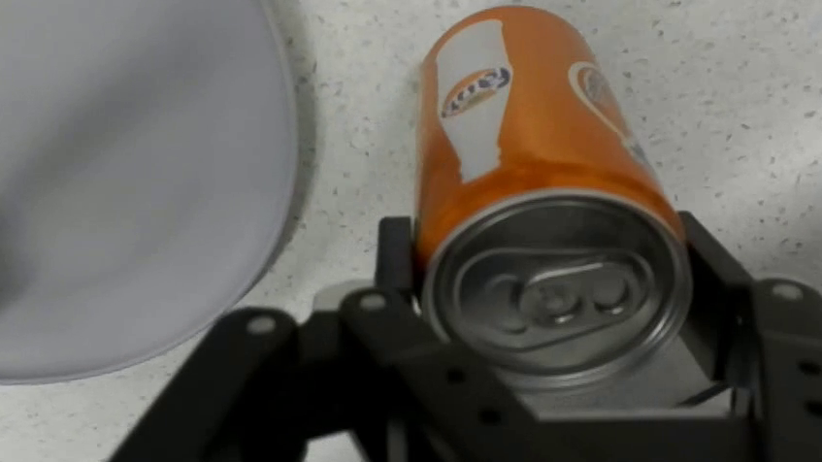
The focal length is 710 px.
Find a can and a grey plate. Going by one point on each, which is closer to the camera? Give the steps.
Can: pixel (552, 257), depth ≈ 14.6 cm
Grey plate: pixel (26, 32), depth ≈ 23.1 cm
Compare the depths: 14.6 < 23.1
Answer: can
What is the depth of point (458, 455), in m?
0.08
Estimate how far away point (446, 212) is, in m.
0.15
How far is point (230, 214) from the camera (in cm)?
26.6
